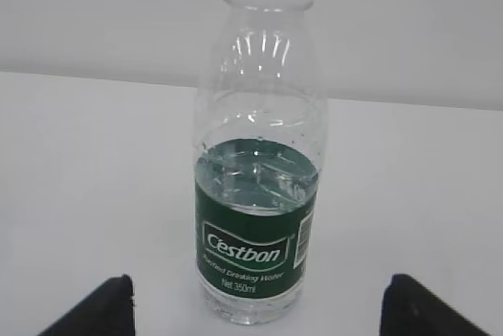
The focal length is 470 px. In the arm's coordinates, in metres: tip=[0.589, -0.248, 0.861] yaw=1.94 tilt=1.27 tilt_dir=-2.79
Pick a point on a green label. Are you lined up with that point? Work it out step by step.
Green label: pixel (251, 256)
Where the gripper would land if lowered straight down: below the image
Offset right in the image ≈ 0.004 m
Offset up in the image ≈ 0.065 m
Image right, in the arm's axes = (cos(yaw), sin(yaw)) = (cos(1.94), sin(1.94)) = (-0.361, 0.933)
Image up, in the arm's axes = (-sin(yaw), cos(yaw)) = (-0.933, -0.361)
Move = offset right * image right + offset up * image up = 0.004 * (-0.361, 0.933) + 0.065 * (-0.933, -0.361) = (-0.062, -0.020) m
Goal = tip + move = (0.589, -0.248) + (-0.062, -0.020) = (0.527, -0.268) m
Distance to move = sqrt((-0.062)^2 + (-0.020)^2) = 0.065 m
Lined up (within 0.02 m)? 0.065 >= 0.02, so no
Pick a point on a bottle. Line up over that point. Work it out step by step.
Bottle: pixel (243, 167)
Where the gripper would land if lowered straight down: below the image
Offset right in the image ≈ -0.002 m
Offset up in the image ≈ 0.077 m
Image right, in the arm's axes = (cos(yaw), sin(yaw)) = (cos(1.94), sin(1.94)) = (-0.361, 0.933)
Image up, in the arm's axes = (-sin(yaw), cos(yaw)) = (-0.933, -0.361)
Move = offset right * image right + offset up * image up = -0.002 * (-0.361, 0.933) + 0.077 * (-0.933, -0.361) = (-0.071, -0.030) m
Goal = tip + move = (0.589, -0.248) + (-0.071, -0.030) = (0.518, -0.278) m
Distance to move = sqrt((-0.071)^2 + (-0.030)^2) = 0.077 m
Already lined up (within 0.02 m)? 0.077 >= 0.02, so no
